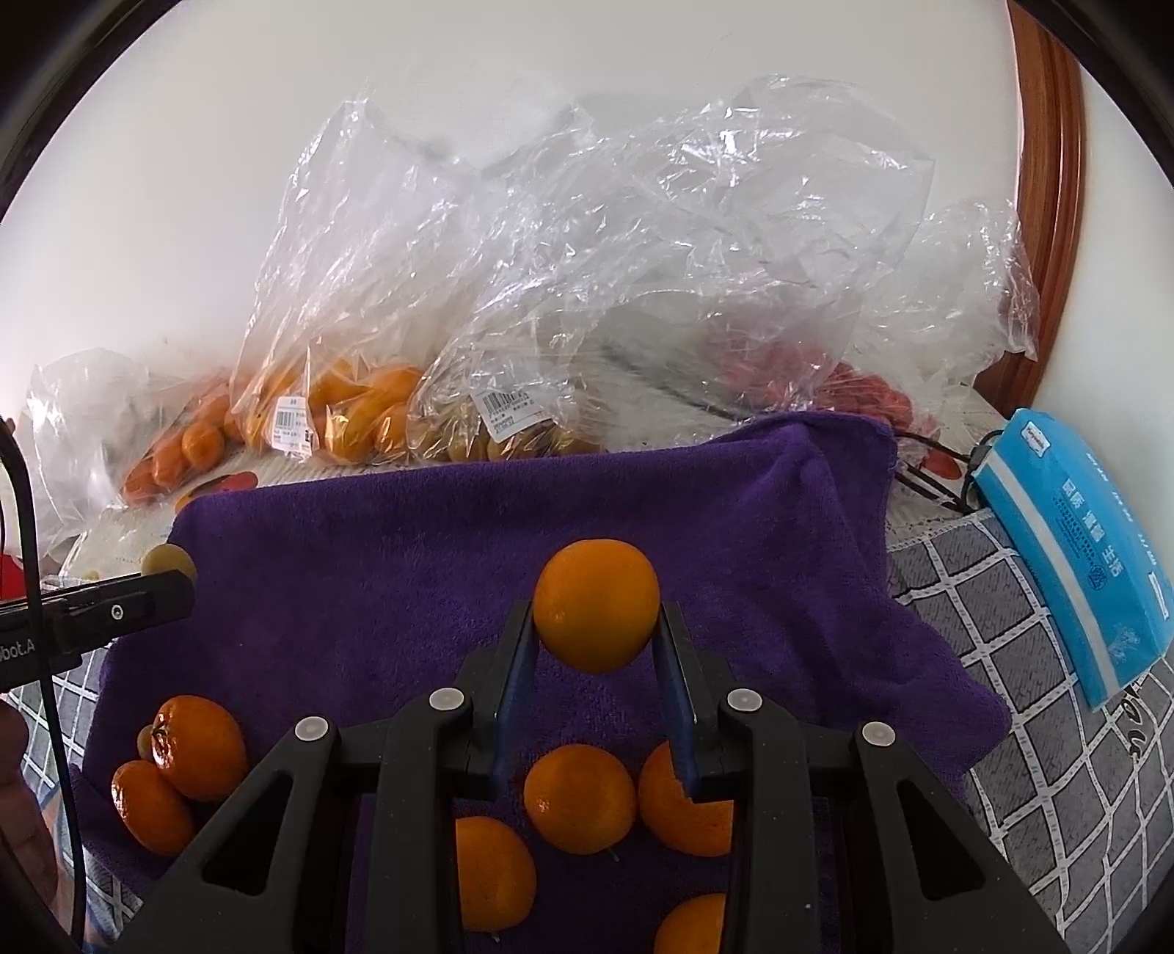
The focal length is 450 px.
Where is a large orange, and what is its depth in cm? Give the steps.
Pixel: (596, 594)
Endpoints: (571, 666), (621, 540)
Size in the image = √((621 - 571)² + (666 - 540)²) = 136 px
Actual size ≈ 3.3 cm
Distance from the camera = focal length · actual size / size in the image = 450 · 3.3 / 136 = 10.9 cm
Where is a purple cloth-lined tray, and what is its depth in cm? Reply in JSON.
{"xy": [348, 597], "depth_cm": 18.0}
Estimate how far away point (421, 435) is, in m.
0.24
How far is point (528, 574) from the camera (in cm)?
18.6
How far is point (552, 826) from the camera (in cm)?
9.8
